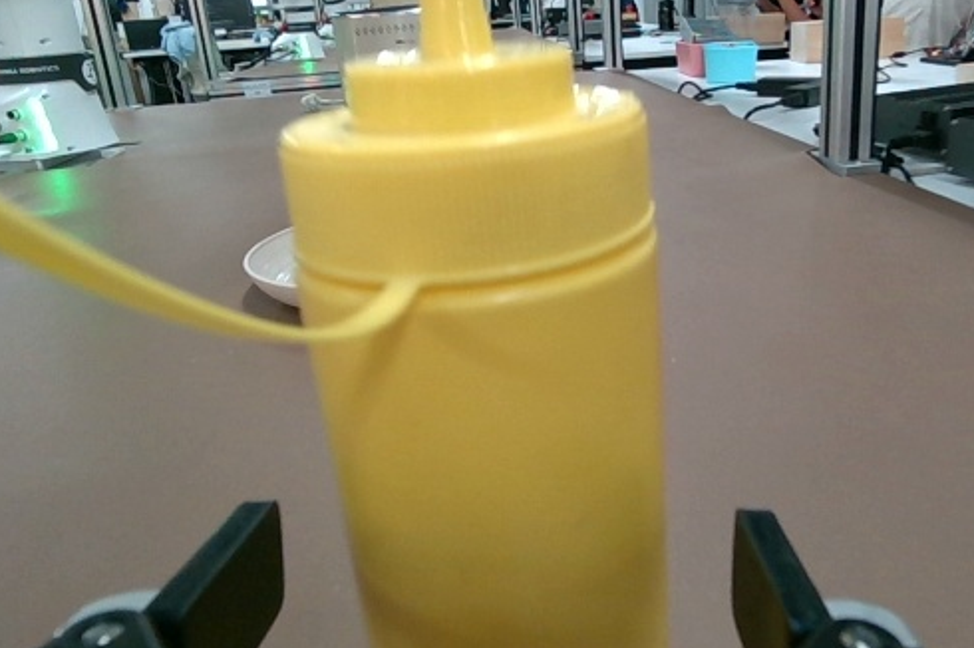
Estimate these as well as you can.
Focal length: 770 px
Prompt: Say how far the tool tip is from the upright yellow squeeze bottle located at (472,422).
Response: About 58 mm.

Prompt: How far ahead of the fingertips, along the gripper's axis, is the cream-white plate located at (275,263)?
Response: About 389 mm, forward only.

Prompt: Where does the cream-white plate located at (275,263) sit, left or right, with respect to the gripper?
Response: Hmm, left.

